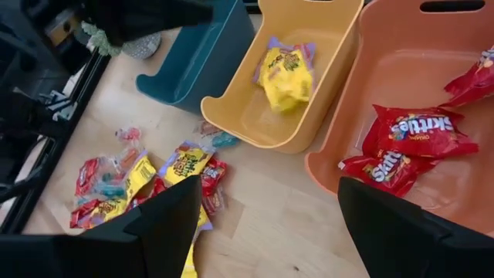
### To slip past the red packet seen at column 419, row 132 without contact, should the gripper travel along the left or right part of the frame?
left

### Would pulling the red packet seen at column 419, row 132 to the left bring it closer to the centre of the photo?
yes

